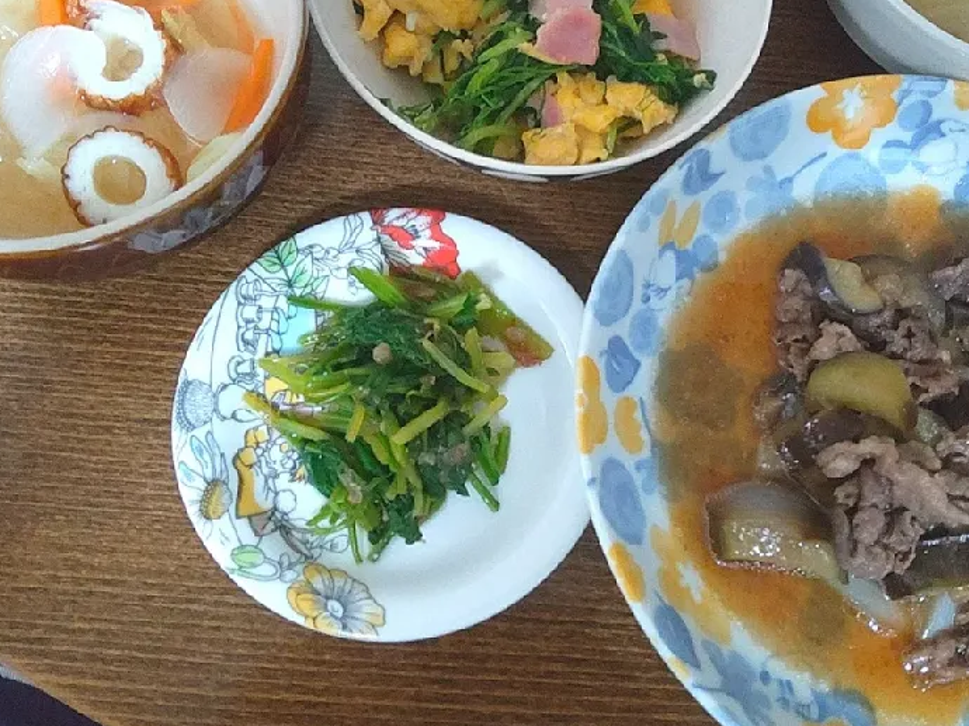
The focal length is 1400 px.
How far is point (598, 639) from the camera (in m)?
0.411
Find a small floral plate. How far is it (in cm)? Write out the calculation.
Pixel: (278, 492)
Edge pixels: (329, 222), (417, 635)
Size in pixels = sqrt((417 - 329)^2 + (635 - 222)^2) = 422 px
Physical size: about 12.6 cm
Depth = focal length * physical size / size in pixels = 1400 * 12.6 / 422 = 41.8 cm
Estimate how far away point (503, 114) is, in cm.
42.9
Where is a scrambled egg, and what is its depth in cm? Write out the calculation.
Pixel: (593, 120)
Edge pixels: (524, 148), (655, 93)
Size in pixels = sqrt((655 - 524)^2 + (148 - 93)^2) = 142 px
Physical size: about 4.3 cm
Depth = focal length * physical size / size in pixels = 1400 * 4.3 / 142 = 42.4 cm
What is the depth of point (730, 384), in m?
0.434
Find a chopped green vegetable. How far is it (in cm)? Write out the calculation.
Pixel: (402, 400)
Edge pixels: (329, 527), (472, 274)
Size in pixels = sqrt((472 - 329)^2 + (527 - 274)^2) = 291 px
Physical size: about 8.8 cm
Depth = focal length * physical size / size in pixels = 1400 * 8.8 / 291 = 42.3 cm
